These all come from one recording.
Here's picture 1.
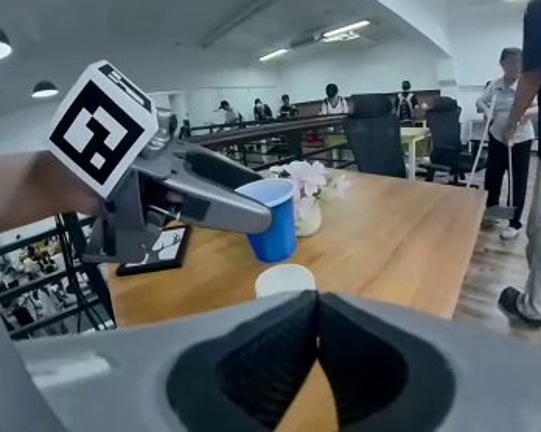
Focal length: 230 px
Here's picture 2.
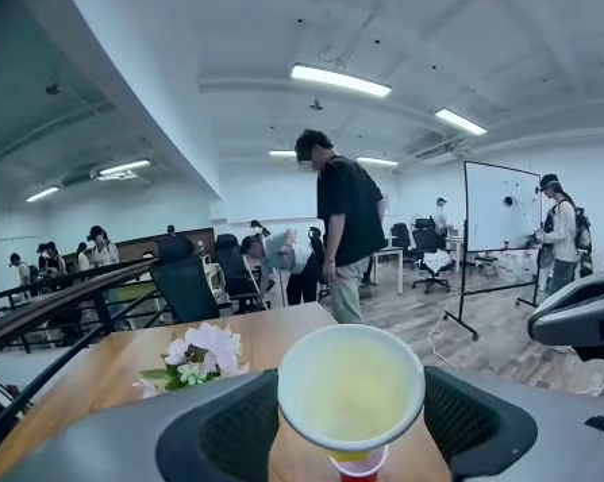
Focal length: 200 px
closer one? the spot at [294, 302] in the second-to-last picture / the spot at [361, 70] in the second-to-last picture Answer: The spot at [294, 302] in the second-to-last picture.
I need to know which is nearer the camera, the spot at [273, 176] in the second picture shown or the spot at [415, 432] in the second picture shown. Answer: The spot at [415, 432] in the second picture shown.
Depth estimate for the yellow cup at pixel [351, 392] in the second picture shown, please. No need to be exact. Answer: 83 millimetres.
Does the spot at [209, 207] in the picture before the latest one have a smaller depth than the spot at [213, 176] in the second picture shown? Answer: Yes.
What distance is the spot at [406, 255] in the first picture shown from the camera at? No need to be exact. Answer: 437 millimetres.
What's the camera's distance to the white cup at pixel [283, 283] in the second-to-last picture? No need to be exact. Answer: 333 millimetres.
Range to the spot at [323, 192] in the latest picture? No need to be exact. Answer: 1190 millimetres.
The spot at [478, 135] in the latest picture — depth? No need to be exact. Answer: 3391 millimetres.
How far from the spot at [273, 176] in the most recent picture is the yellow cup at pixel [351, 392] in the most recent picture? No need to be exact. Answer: 6047 millimetres.
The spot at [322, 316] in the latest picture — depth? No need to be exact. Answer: 780 millimetres.
